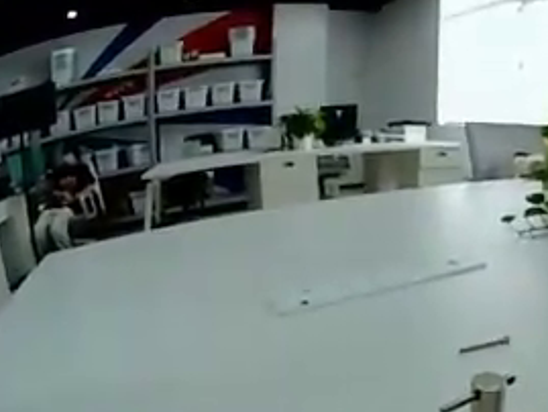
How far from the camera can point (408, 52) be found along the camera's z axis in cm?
491.3

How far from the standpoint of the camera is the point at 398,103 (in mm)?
5229

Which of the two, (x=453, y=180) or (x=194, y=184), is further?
(x=194, y=184)

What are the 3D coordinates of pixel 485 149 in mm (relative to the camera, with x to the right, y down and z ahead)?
(832, -248, 1578)

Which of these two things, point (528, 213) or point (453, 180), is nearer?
point (528, 213)

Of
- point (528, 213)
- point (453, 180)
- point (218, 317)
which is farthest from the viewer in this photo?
point (453, 180)

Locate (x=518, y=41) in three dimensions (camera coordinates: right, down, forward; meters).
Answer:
(1.911, -1.491, 3.058)

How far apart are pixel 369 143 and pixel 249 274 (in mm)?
3133

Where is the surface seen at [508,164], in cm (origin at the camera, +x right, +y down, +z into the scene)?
(93.8, -19.7, 157.3)

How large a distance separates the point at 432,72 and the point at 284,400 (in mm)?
4727

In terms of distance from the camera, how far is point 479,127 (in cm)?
160.3

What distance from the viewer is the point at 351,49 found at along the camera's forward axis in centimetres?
593.3

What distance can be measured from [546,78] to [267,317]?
10.774 ft

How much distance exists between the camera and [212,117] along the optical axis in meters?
5.437

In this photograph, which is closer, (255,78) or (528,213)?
(528,213)

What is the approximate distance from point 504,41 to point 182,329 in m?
3.797

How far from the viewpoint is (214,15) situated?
5.593 meters

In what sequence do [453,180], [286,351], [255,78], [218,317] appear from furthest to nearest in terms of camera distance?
[255,78], [453,180], [218,317], [286,351]

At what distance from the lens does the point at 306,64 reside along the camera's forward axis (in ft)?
18.782

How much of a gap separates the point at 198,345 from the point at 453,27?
14.777 ft

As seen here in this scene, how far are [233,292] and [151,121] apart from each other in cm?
504.4

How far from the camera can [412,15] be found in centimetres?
477.4

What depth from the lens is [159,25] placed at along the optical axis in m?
5.507
